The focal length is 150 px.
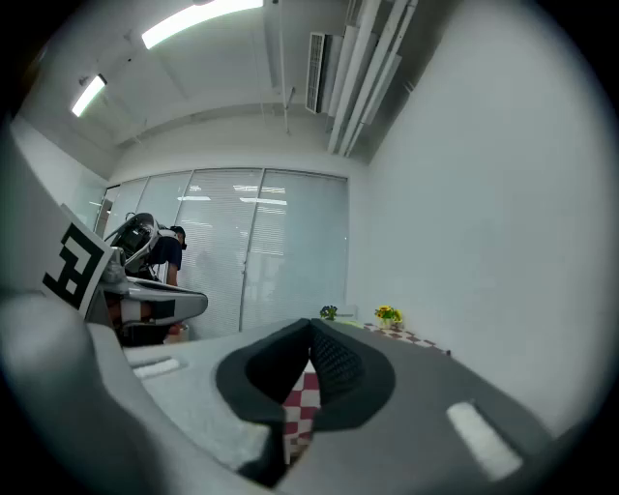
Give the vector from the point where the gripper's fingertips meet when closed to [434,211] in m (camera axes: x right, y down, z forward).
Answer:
(0.757, -0.277, 0.609)

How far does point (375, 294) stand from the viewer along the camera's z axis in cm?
126.5

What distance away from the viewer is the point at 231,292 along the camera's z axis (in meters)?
1.369

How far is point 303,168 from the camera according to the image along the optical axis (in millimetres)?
1684

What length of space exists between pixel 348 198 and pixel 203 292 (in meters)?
1.962

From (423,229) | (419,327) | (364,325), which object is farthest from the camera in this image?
(364,325)

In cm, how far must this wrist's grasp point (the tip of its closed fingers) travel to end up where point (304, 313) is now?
142.8

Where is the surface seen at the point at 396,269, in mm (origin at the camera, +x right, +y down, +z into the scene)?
(665, 165, 1041)

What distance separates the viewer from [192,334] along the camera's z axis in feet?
4.018

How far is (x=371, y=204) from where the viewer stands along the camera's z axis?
1.591m

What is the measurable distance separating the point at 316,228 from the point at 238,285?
1.024 m

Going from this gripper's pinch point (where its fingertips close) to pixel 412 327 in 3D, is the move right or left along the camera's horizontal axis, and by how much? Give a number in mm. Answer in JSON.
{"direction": "right", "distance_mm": 656}

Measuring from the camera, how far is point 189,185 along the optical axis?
1559mm

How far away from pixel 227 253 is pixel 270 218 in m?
0.604

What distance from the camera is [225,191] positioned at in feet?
5.180

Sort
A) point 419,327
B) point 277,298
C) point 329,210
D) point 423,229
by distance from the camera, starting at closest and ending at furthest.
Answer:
point 419,327, point 423,229, point 277,298, point 329,210

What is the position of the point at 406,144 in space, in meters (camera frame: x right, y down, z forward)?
(0.825, -0.892, 0.967)

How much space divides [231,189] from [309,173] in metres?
0.986

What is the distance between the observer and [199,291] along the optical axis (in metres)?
1.335

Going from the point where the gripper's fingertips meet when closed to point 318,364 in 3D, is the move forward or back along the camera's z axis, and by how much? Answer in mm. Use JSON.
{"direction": "back", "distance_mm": 20}

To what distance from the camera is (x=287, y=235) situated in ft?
5.059

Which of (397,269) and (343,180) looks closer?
(397,269)

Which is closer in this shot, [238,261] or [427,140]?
[427,140]

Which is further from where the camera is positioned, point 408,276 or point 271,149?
point 271,149

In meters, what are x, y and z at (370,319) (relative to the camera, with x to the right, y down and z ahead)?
(0.570, 0.676, 1.249)

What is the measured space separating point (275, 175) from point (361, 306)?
180.1 centimetres

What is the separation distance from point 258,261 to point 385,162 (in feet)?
5.599
